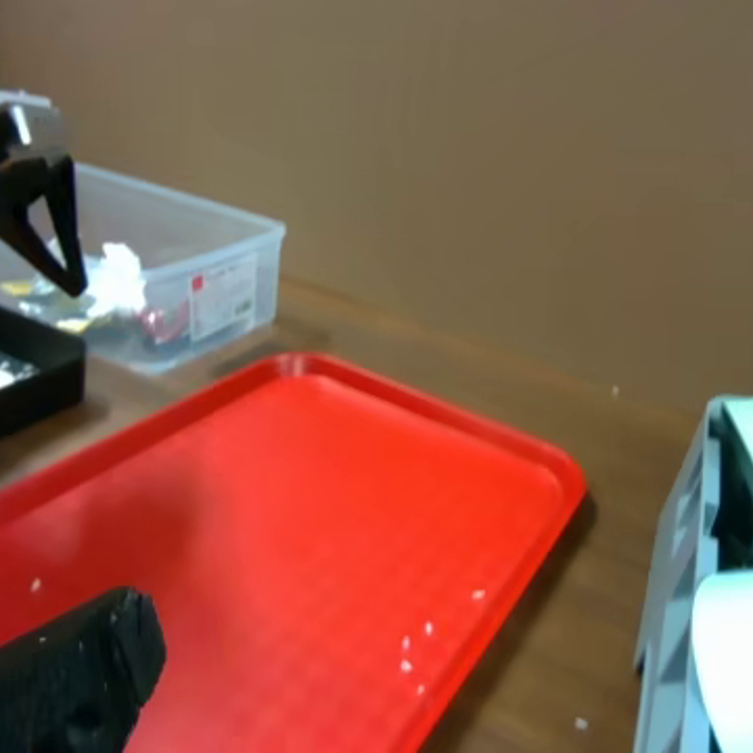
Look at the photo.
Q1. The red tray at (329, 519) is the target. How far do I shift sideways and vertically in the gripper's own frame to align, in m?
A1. left 0.097, then down 0.199

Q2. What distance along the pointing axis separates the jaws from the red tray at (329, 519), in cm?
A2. 29.2

